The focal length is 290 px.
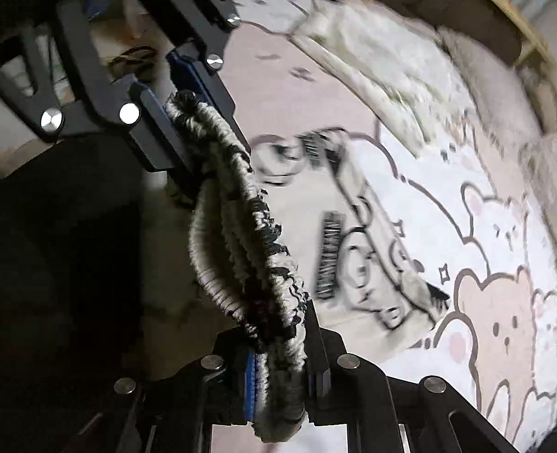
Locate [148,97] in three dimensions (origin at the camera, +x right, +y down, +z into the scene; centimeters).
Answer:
(-5.6, -5.5, 10.4)

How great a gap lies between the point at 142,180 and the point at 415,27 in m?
0.846

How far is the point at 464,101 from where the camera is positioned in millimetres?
582

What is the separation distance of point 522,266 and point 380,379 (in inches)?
25.41

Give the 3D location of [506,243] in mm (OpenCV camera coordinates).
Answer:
(479, 32, 457)

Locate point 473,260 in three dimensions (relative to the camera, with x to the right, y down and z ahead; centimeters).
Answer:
(32.9, 5.6, 39.7)

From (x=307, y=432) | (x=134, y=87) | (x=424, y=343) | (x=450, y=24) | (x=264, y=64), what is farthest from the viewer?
(x=450, y=24)

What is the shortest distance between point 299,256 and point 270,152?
0.128m

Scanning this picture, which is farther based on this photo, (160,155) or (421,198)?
(421,198)

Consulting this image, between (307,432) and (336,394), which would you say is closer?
(336,394)

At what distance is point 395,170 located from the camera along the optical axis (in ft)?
1.328

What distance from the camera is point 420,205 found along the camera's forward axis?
397 mm

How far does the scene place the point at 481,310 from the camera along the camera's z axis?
366 mm

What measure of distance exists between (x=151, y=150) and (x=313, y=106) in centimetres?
32.7

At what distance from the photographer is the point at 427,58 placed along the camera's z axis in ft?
1.835

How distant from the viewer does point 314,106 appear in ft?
1.270

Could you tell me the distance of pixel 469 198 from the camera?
0.458m

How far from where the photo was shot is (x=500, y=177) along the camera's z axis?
54.8cm

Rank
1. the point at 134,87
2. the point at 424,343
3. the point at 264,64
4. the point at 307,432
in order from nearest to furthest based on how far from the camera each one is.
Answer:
the point at 134,87, the point at 307,432, the point at 424,343, the point at 264,64

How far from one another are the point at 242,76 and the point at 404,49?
1.384 feet

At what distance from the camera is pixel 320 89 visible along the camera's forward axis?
0.404m

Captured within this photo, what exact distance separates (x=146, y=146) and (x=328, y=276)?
0.769 ft

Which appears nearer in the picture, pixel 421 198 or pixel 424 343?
pixel 424 343
